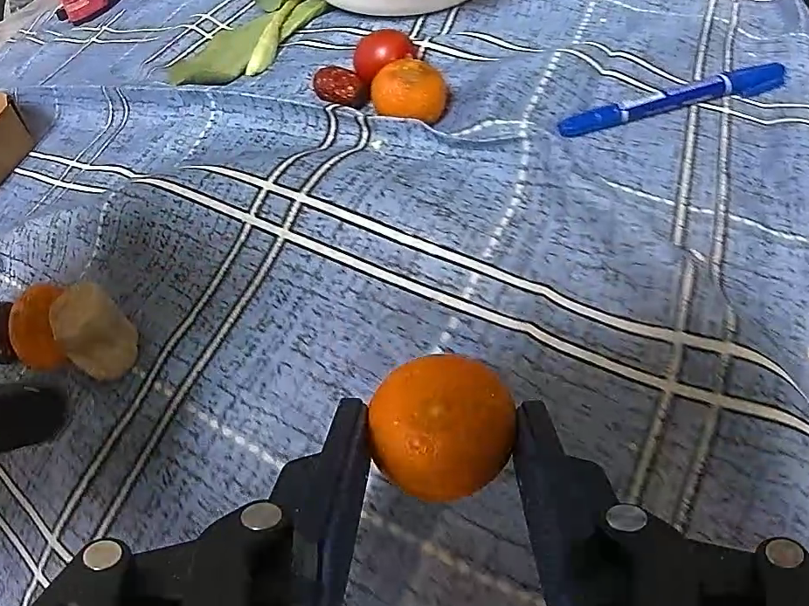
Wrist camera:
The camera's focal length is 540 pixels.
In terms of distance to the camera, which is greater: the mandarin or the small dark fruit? The small dark fruit.
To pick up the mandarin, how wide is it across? ~3.1 cm.
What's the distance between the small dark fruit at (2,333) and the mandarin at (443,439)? ~19.4 cm.
